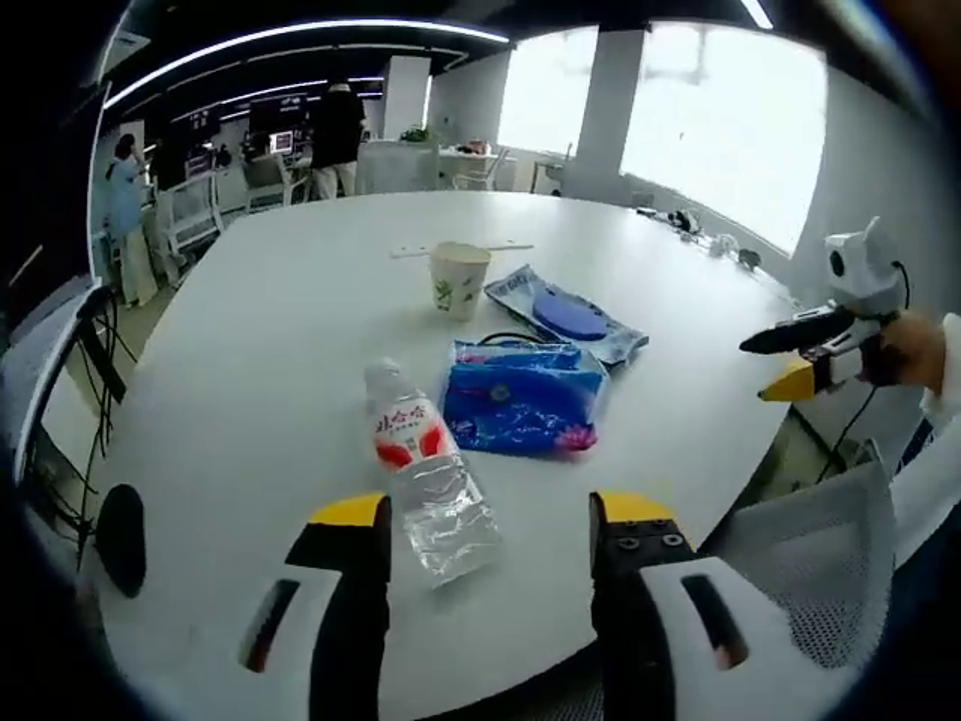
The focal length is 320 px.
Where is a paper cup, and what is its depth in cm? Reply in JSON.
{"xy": [458, 263], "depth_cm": 33.4}
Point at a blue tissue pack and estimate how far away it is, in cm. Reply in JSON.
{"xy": [562, 316], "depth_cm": 40.9}
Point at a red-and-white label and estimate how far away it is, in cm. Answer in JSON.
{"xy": [412, 434], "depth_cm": 18.8}
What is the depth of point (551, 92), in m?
2.812
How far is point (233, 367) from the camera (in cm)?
27.1
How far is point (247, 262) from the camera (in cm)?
47.2
